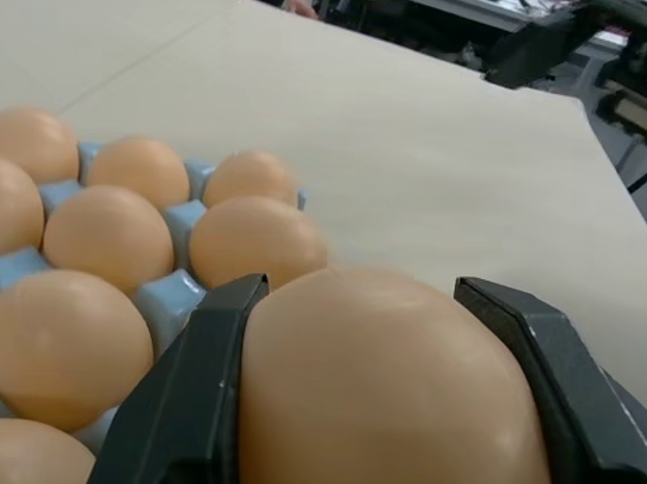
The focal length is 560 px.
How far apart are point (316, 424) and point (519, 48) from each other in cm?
23.7

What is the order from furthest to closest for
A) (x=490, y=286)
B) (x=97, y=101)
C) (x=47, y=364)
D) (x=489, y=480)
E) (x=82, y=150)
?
(x=97, y=101)
(x=82, y=150)
(x=47, y=364)
(x=490, y=286)
(x=489, y=480)

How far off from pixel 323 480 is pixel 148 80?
0.382 meters

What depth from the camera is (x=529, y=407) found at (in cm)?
6.6

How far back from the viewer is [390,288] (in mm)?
78

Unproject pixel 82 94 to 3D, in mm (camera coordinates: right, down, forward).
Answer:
(-153, -93, 350)

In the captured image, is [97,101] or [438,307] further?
[97,101]

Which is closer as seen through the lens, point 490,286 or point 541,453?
point 541,453

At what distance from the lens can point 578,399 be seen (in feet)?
0.208

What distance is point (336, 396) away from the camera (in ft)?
0.215

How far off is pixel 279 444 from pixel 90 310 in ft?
0.315

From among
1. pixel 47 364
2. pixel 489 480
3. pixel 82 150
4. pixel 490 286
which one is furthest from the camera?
pixel 82 150

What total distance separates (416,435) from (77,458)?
0.087 m

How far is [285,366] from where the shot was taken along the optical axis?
70mm

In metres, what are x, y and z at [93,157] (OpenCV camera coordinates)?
(-0.092, -0.034, 0.220)

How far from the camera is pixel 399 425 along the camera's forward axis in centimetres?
6.3

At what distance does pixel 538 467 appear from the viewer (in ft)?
0.204

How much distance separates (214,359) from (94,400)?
0.082 m

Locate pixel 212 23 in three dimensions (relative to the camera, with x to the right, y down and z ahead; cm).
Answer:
(-11.0, -21.7, 55.2)

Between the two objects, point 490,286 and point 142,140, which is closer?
point 490,286

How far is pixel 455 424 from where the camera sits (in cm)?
6.2

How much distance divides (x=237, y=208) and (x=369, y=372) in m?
0.130

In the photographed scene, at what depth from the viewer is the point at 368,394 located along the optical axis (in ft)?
0.213
